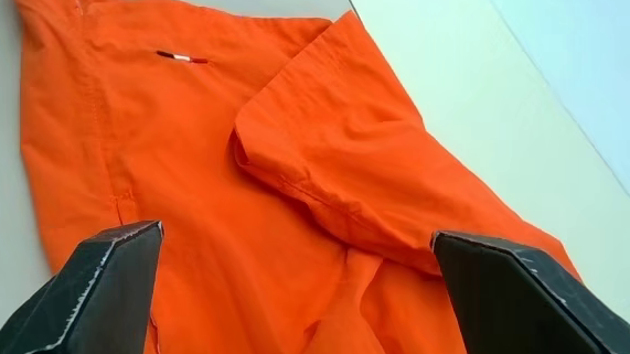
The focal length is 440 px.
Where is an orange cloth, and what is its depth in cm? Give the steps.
Position in the image: (285, 161)
Opposite edges: (31, 189), (546, 234)
Apparent span = √((546 − 31)² + (234 − 189)²) = 517 px
True span ≈ 29.6 cm
Distance = focal length × true span ÷ apparent span = 440 × 29.6 ÷ 517 = 25.2 cm
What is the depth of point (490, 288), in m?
0.078
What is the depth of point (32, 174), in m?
0.215
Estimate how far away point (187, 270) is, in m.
0.220
